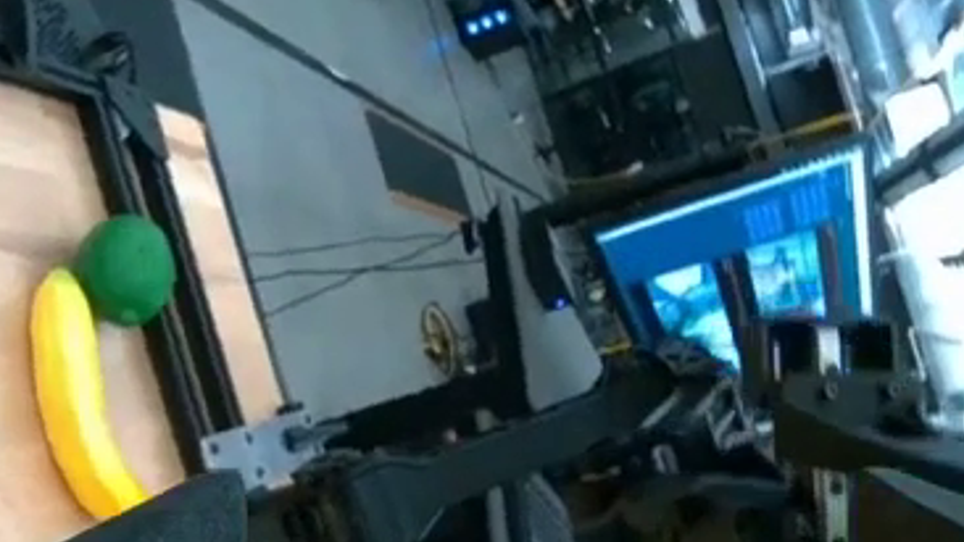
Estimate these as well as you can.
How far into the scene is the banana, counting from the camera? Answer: around 21.1 inches
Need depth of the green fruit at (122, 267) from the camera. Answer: around 22.8 inches
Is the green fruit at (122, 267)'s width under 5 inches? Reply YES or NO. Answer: YES
